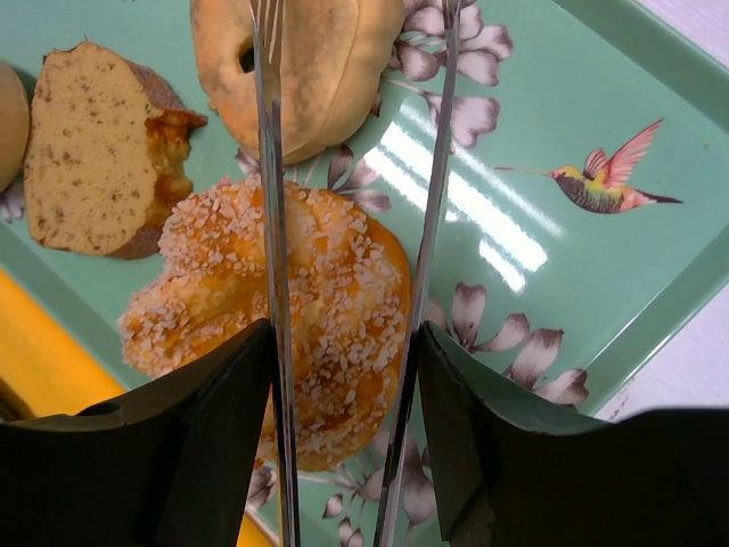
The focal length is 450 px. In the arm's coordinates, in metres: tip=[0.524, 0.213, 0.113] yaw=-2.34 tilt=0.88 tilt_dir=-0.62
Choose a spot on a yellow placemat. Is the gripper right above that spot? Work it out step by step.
Yellow placemat: pixel (47, 369)
Going straight down, the gripper lands at: (347, 329)
Gap right in the image ~ -0.206 m
Gap up in the image ~ -0.042 m
Image right, in the arm's axes = (cos(yaw), sin(yaw)) = (cos(-2.34), sin(-2.34)) = (-0.696, -0.718)
Image up, in the arm's axes = (-sin(yaw), cos(yaw)) = (0.718, -0.696)
Move = gap right * image right + gap up * image up = -0.206 * (-0.696, -0.718) + (-0.042) * (0.718, -0.696) = (0.113, 0.177) m
New position = tip + move = (0.524, 0.213) + (0.113, 0.177) = (0.637, 0.390) m
Length of the move = sqrt(0.113**2 + 0.177**2) = 0.210 m
Lined up (within 0.02 m)? 0.210 >= 0.02, so no
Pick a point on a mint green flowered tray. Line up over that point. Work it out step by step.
Mint green flowered tray: pixel (573, 264)
Going straight down, the gripper lands at: (347, 329)
Gap right in the image ~ 0.094 m
Gap up in the image ~ 0.024 m
Image right, in the arm's axes = (cos(yaw), sin(yaw)) = (cos(-2.34), sin(-2.34)) = (-0.696, -0.718)
Image up, in the arm's axes = (-sin(yaw), cos(yaw)) = (0.718, -0.696)
Move = gap right * image right + gap up * image up = 0.094 * (-0.696, -0.718) + 0.024 * (0.718, -0.696) = (-0.048, -0.084) m
New position = tip + move = (0.524, 0.213) + (-0.048, -0.084) = (0.476, 0.129) m
Length of the move = sqrt((-0.048)**2 + (-0.084)**2) = 0.097 m
Lined up already (within 0.02 m)? 0.097 >= 0.02, so no
